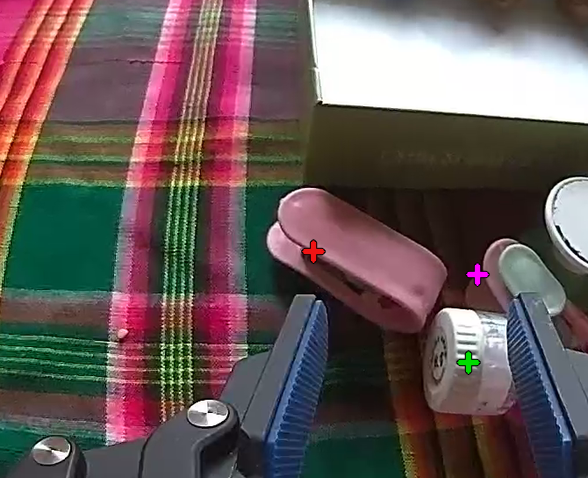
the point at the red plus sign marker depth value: 135 millimetres
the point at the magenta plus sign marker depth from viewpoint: 155 millimetres
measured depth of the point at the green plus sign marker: 119 millimetres
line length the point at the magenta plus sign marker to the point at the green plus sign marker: 43 millimetres
